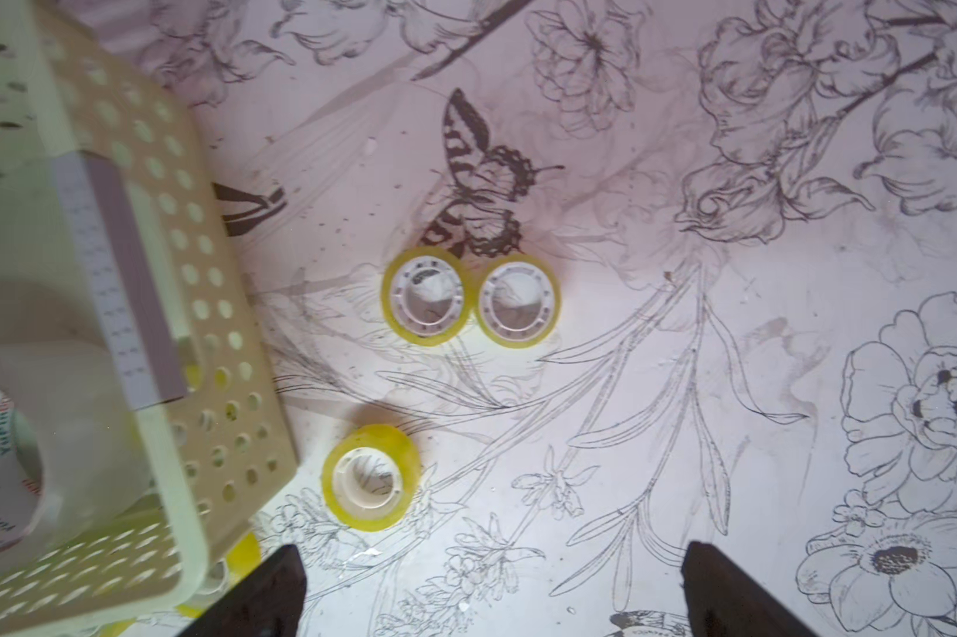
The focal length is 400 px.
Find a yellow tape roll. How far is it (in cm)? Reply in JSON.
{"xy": [367, 499], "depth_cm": 21.2}
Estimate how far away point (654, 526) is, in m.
0.214
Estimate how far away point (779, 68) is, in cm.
18.9
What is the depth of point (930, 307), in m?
0.195
